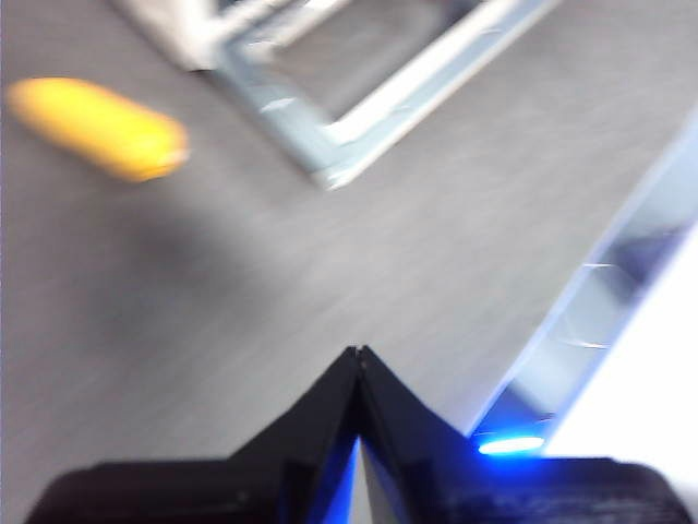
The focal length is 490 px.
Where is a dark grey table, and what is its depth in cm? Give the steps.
Location: (219, 296)
Endpoints: (8, 262), (582, 262)
Span in the image = 582 − 8 = 574 px
True span ≈ 46.3 cm
Distance = focal length × true span ÷ span in the image = 490 × 46.3 ÷ 574 = 39.5 cm
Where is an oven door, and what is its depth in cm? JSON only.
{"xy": [328, 164], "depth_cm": 38.1}
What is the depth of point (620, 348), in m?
0.42
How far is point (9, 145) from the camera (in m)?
0.40
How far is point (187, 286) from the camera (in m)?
0.38
